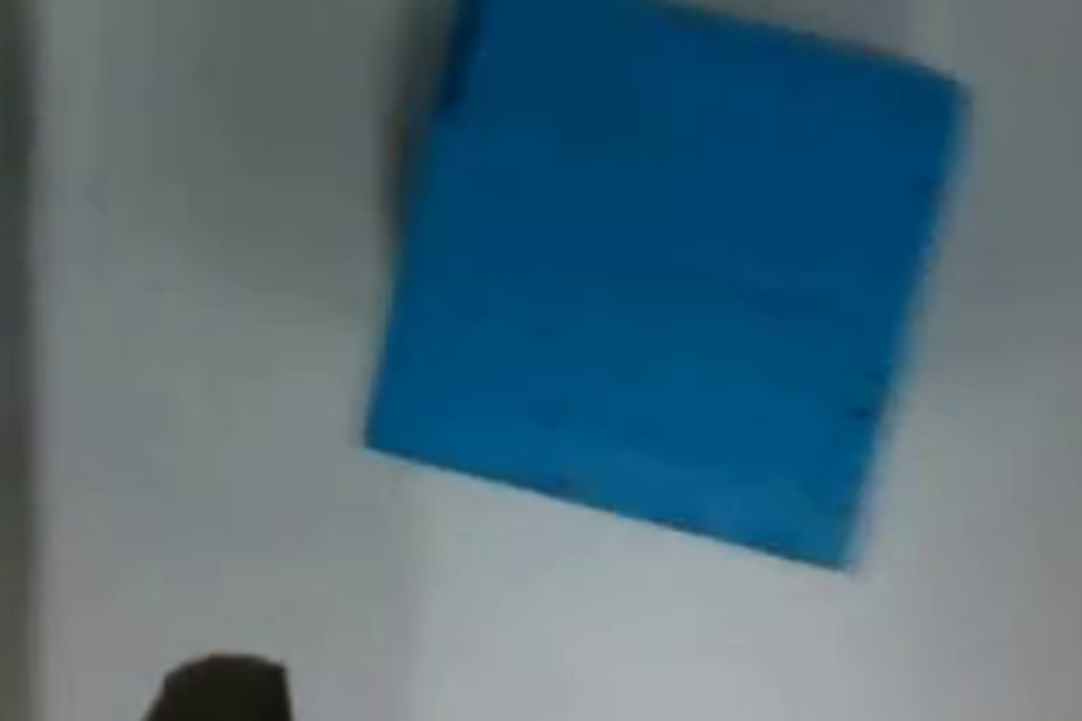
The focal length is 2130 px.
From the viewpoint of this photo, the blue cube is 0.208 m away.
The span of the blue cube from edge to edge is 0.051 m.
